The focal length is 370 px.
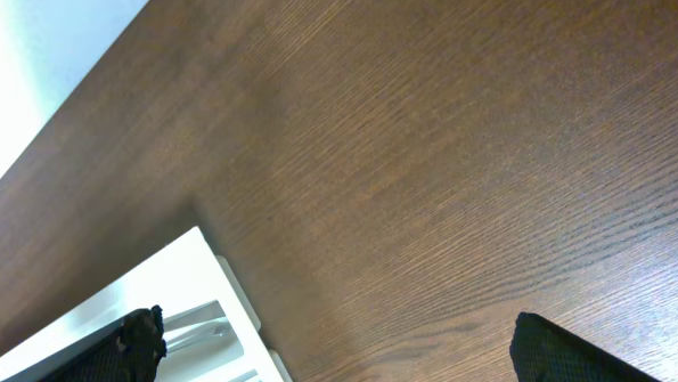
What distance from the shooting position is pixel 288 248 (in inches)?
13.35

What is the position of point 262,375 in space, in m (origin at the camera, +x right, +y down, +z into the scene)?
(-0.063, 0.152, 0.300)

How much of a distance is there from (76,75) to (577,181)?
490 mm

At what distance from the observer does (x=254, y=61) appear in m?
0.334

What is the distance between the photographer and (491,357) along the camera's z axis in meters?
0.292

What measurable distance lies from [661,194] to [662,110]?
0.056 m

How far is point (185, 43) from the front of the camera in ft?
1.167

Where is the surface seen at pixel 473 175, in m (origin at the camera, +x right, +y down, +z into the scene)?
(0.103, -0.012, 0.286)

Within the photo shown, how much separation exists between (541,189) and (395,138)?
0.115m

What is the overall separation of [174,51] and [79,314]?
28.2 centimetres

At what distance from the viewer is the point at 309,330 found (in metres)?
0.339

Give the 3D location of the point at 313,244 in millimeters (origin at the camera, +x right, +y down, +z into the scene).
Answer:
(-22, 48, 331)

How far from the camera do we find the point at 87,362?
67 mm

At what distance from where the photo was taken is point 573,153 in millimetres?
264

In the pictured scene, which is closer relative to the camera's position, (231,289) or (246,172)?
(231,289)

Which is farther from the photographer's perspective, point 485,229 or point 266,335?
point 266,335

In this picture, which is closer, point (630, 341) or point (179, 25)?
point (630, 341)

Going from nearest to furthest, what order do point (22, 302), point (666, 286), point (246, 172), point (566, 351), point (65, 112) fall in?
1. point (566, 351)
2. point (666, 286)
3. point (246, 172)
4. point (65, 112)
5. point (22, 302)

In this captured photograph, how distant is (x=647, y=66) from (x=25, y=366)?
2.082 feet

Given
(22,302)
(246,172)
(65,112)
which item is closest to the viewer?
(246,172)

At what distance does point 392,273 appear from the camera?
1.020 ft

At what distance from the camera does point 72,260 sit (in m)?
0.427

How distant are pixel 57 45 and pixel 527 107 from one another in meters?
0.432
